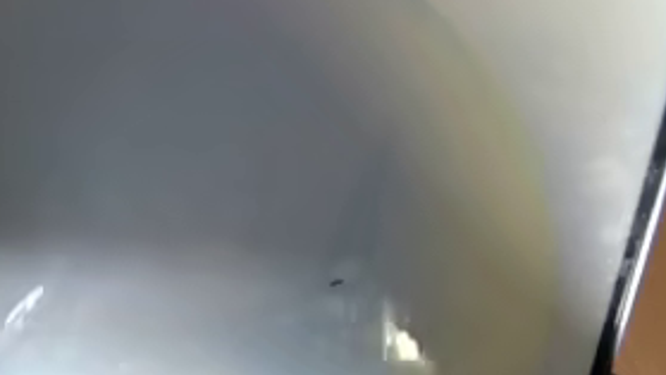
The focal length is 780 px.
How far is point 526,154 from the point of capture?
0.076 meters

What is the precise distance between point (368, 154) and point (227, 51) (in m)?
0.017

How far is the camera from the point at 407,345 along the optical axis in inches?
3.35

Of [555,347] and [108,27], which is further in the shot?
[555,347]

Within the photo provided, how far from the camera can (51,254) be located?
7.6 cm

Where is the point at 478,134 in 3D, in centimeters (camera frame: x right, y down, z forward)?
(1.3, -0.5, 7.4)

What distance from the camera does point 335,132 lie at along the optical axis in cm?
7.3

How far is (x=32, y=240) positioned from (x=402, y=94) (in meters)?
0.039

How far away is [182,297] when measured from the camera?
0.261 feet

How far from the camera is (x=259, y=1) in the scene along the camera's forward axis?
6.6 centimetres

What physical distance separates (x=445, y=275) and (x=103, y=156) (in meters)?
0.036

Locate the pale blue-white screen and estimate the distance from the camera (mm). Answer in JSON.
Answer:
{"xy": [259, 142], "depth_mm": 72}

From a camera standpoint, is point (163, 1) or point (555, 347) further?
point (555, 347)

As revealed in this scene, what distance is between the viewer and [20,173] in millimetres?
71

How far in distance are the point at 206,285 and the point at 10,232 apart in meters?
0.020

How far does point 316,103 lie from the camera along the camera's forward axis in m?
0.071

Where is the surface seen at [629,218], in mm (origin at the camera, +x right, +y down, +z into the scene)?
(28, 3, 80)
